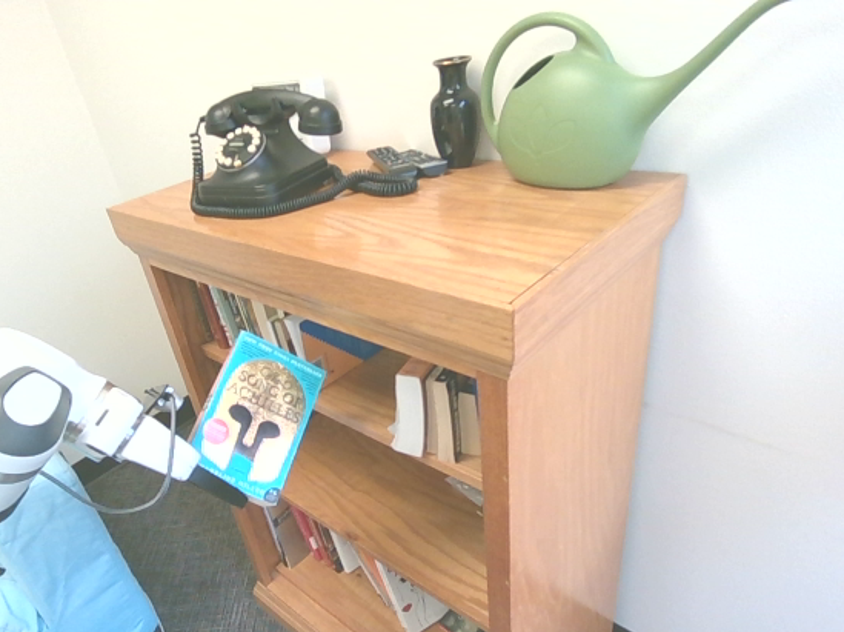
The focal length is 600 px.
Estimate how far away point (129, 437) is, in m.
0.65
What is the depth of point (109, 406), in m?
0.68
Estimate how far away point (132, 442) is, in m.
0.65
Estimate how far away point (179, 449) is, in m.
0.66
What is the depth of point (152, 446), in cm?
65.1
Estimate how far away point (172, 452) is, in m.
0.66
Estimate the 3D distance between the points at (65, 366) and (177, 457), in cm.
16.4
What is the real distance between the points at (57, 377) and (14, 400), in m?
0.07
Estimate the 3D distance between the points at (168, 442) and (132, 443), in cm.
3.6
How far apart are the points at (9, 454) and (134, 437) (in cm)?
11.9
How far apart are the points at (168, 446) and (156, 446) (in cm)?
1.3
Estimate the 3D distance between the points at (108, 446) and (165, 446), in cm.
5.8
